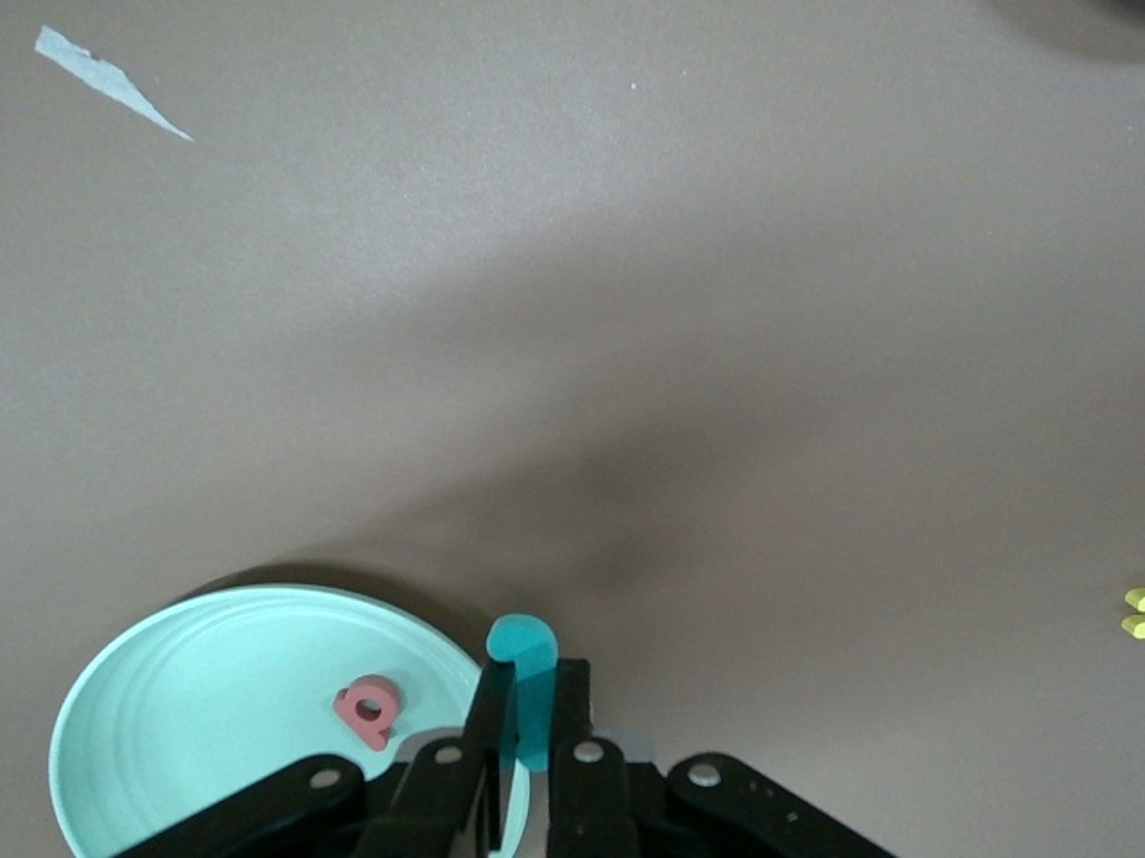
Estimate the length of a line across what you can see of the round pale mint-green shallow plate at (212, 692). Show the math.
True size ≈ 16.8 cm
Edge pixels: (50, 757), (448, 638)
Size in pixels = √((448 - 50)² + (757 - 638)²) = 415 px
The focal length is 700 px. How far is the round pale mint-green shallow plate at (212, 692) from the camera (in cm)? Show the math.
Distance = focal length · true size / size in pixels = 700 · 16.8 / 415 = 28.3 cm
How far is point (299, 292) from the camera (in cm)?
26.2
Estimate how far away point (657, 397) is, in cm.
28.4
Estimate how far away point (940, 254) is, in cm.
27.7
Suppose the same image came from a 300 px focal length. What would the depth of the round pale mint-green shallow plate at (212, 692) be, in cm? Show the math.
Distance = focal length · true size / size in pixels = 300 · 16.8 / 415 = 12.1 cm
